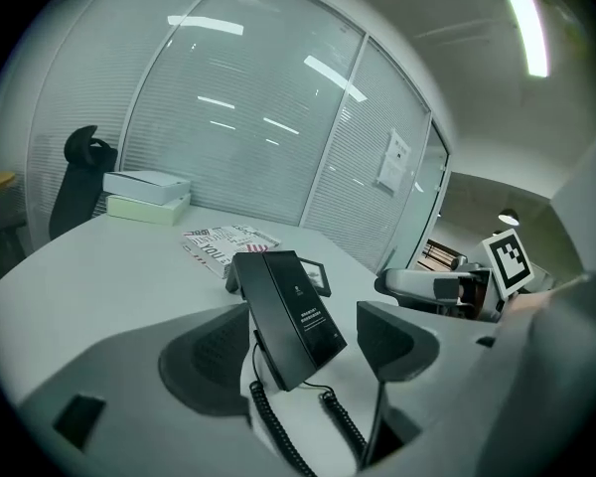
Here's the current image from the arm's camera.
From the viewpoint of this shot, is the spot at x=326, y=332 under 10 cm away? No.
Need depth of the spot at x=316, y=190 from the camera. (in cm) Approximately 91.1 cm.
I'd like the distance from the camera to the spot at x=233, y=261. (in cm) Approximately 21.2 cm.
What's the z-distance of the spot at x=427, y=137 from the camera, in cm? Approximately 110.3 cm.
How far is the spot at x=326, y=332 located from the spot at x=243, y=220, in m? Approximately 0.648 m.
